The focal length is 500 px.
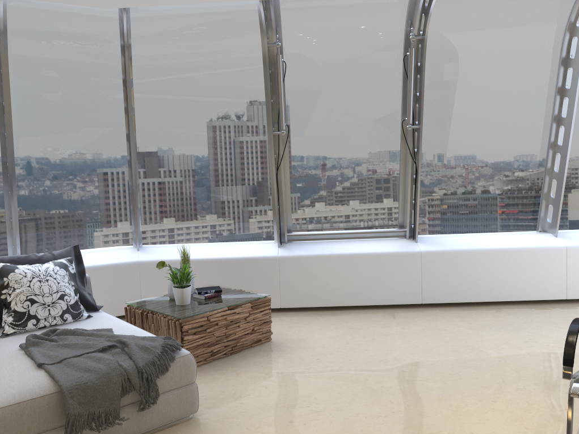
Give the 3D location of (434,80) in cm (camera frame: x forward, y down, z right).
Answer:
(531, -144, 153)

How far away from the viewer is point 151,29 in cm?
509

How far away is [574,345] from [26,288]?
3.48 m

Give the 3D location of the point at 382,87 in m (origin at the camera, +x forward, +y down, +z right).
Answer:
(5.35, -1.38, 0.99)

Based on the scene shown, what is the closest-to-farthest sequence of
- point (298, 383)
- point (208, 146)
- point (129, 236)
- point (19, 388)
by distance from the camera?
point (19, 388) → point (298, 383) → point (208, 146) → point (129, 236)

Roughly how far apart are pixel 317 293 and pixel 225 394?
2216 millimetres

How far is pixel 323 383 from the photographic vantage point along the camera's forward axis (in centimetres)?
357

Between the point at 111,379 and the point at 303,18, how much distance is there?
3819 millimetres

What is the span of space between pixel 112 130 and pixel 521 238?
466 centimetres

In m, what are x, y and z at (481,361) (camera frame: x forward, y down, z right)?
(3.87, 1.11, 1.47)

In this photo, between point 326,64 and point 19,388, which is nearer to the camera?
point 19,388

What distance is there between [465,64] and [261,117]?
221 cm

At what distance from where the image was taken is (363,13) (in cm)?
496

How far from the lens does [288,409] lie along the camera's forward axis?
3.19 metres

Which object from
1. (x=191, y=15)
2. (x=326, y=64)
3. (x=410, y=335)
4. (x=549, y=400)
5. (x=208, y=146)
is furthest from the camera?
(x=208, y=146)

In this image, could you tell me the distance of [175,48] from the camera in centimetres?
523

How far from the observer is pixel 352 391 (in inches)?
135

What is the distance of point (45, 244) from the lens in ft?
18.1

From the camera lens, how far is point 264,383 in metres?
3.61

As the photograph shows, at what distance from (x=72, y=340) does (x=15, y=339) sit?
53 cm

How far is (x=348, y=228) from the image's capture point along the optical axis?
19.4 feet

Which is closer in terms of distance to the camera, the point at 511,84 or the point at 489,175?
the point at 511,84

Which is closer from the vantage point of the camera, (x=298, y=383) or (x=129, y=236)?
(x=298, y=383)
